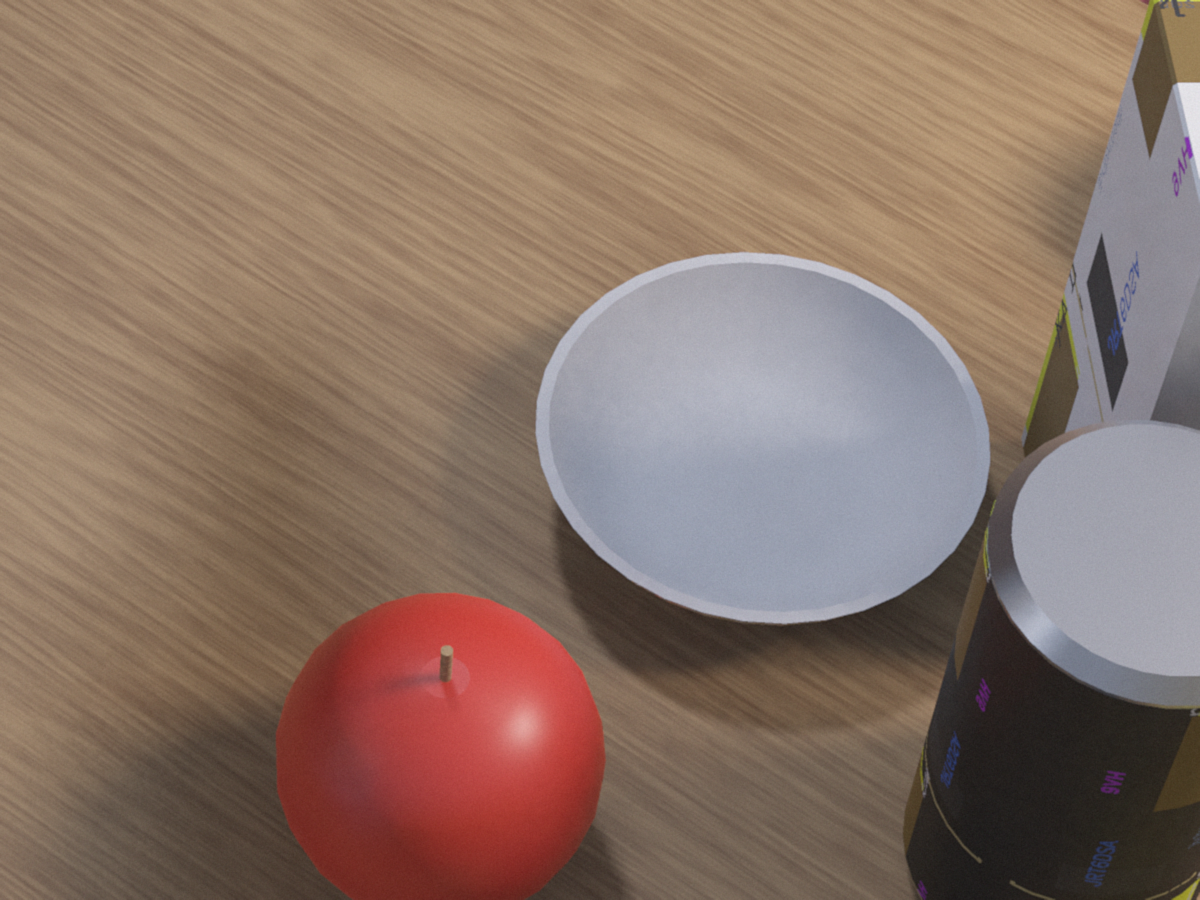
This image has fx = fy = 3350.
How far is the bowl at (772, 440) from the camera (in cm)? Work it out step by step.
Actual size ~ 10.4 cm
Opposite edges: (539, 394), (985, 483)
Size in pixels = sqrt((985 - 539)**2 + (483 - 394)**2) = 455 px
Distance = focal length * actual size / size in pixels = 3350 * 10.4 / 455 = 76.6 cm
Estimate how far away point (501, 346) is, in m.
0.81
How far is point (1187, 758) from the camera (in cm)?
64.2
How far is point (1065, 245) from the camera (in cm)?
84.2
